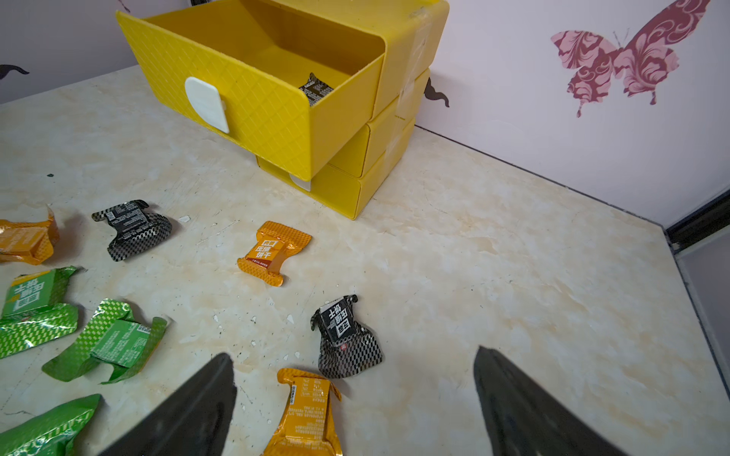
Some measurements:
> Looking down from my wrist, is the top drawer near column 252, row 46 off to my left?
Yes
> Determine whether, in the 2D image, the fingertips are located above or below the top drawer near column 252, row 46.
Below
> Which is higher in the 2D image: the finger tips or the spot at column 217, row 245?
The spot at column 217, row 245
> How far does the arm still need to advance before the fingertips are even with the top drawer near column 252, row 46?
~0.300 m
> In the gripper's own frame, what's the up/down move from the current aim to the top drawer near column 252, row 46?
Up by 0.124 m
